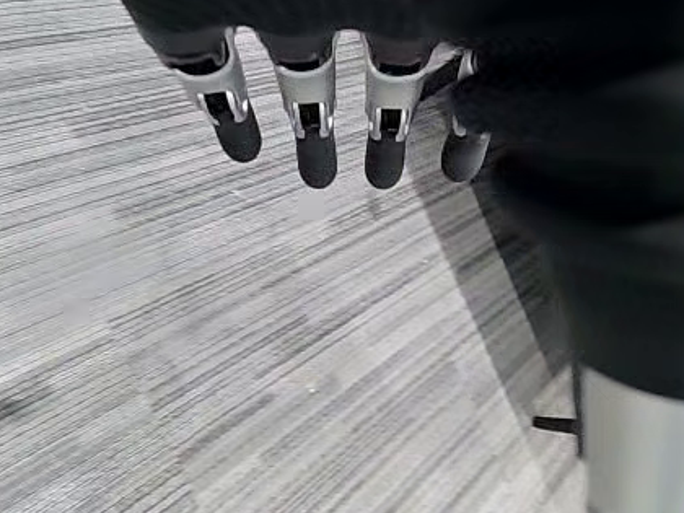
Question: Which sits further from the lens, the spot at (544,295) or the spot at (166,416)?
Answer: spot at (544,295)

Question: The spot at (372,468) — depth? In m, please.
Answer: 0.745

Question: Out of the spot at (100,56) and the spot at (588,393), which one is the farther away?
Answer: spot at (100,56)

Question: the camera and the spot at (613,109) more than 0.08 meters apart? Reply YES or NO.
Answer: NO

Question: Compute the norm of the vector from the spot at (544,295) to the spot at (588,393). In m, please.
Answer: 1.066

